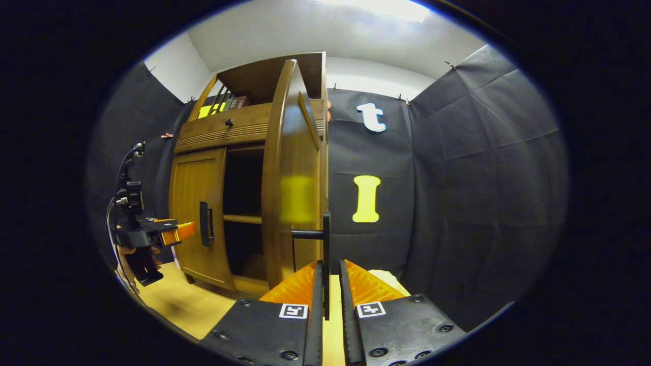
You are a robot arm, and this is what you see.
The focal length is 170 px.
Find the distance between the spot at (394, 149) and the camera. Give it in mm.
1014 millimeters, roughly.

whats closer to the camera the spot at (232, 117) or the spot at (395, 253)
The closer one is the spot at (232, 117).

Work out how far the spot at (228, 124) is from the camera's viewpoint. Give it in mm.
That's 393 millimeters.

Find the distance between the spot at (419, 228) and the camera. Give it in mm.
Depth: 865 millimeters.

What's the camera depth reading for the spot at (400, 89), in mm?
1462 millimeters from the camera.

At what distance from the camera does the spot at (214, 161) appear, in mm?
It's roughly 403 millimeters from the lens.

